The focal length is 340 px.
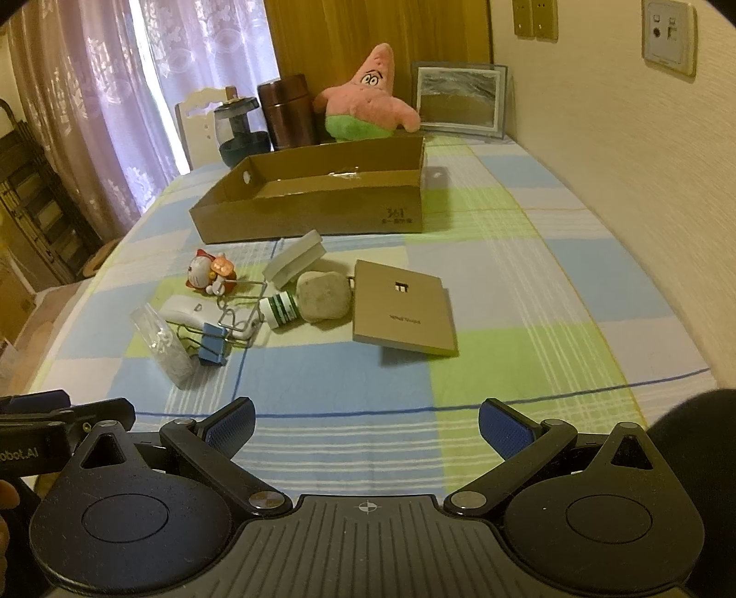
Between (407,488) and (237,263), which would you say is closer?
(407,488)

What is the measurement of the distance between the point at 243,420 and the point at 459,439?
0.17m

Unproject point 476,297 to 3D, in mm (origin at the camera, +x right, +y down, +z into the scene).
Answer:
(107, -20, 328)

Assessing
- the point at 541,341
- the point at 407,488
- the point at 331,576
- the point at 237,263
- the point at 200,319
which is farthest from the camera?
the point at 237,263

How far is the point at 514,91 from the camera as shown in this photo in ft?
1.85

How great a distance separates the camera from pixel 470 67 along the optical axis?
569 mm

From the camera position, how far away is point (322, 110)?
0.66m

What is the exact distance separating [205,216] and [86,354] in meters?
0.26

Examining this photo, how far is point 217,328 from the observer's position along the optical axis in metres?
0.32

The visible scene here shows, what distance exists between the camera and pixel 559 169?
0.49m

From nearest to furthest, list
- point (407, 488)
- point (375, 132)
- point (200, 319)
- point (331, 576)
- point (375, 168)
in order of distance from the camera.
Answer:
point (331, 576), point (407, 488), point (200, 319), point (375, 168), point (375, 132)

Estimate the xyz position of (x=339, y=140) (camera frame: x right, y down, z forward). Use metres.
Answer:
(-0.062, -0.388, 0.678)

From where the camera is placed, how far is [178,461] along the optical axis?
0.241 feet

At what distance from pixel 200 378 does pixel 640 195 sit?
53.1cm

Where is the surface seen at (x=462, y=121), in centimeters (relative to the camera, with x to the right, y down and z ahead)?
(20.5, -42.8, 64.2)

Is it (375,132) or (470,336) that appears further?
(375,132)

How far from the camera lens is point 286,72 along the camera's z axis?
0.63 metres

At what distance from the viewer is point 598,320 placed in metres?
0.28

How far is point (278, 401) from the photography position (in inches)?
10.85

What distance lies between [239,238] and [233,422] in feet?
1.36

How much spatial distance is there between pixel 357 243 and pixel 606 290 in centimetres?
29.9

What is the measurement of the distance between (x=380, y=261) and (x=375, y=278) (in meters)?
0.09

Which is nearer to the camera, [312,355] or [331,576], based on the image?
[331,576]
